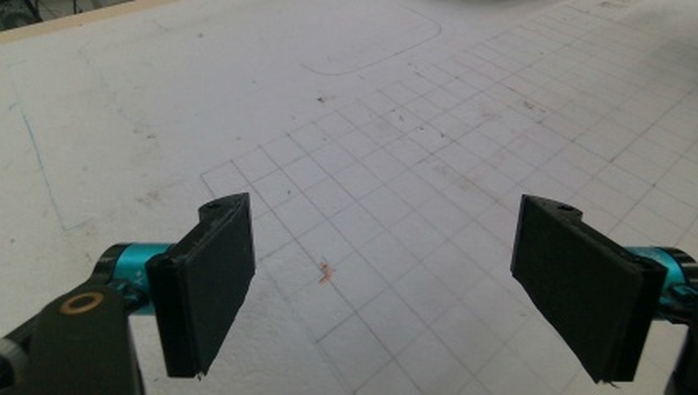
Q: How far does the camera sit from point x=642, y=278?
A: 6.2 centimeters.
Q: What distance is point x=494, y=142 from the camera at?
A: 22.5 centimeters.
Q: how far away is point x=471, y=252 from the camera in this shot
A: 16.8 centimeters.
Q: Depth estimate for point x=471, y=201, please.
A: 19.0 centimeters.
